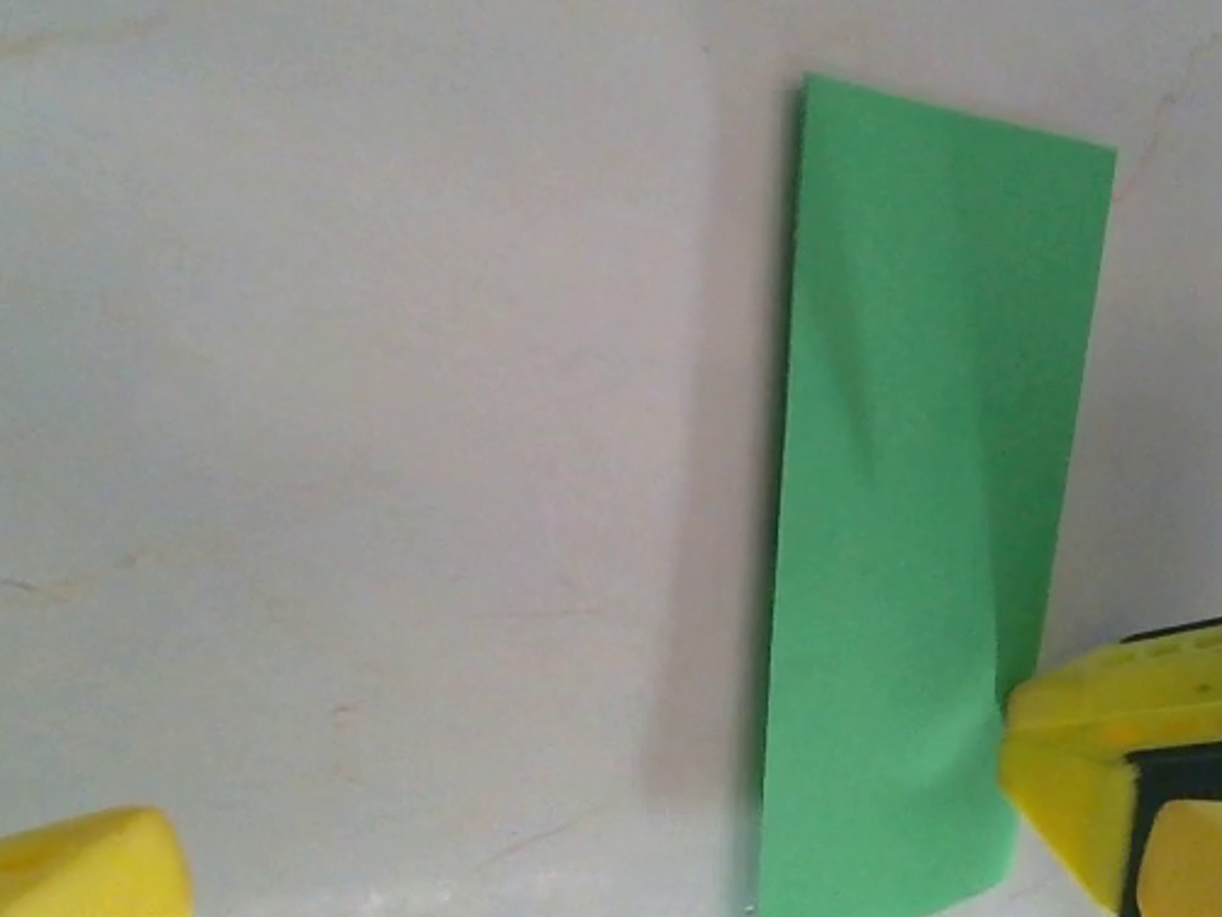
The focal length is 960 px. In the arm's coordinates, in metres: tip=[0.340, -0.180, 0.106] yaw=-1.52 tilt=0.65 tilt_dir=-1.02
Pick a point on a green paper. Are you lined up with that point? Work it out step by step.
Green paper: pixel (950, 230)
Going straight down, the gripper lands at: (382, 641)
Offset right in the image ≈ 0.136 m
Offset up in the image ≈ 0.074 m
Image right, in the arm's axes = (cos(yaw), sin(yaw)) = (cos(-1.52), sin(-1.52)) = (0.051, -0.999)
Image up, in the arm's axes = (-sin(yaw), cos(yaw)) = (0.999, 0.051)
Move = offset right · image right + offset up · image up = 0.136 · (0.051, -0.999) + 0.074 · (0.999, 0.051) = (0.081, -0.132) m
New position = tip + move = (0.340, -0.180) + (0.081, -0.132) = (0.421, -0.312) m
Length of the move = √(0.081² + (-0.132)²) = 0.155 m
Lined up (within 0.02 m)? 0.155 ≥ 0.02, so no
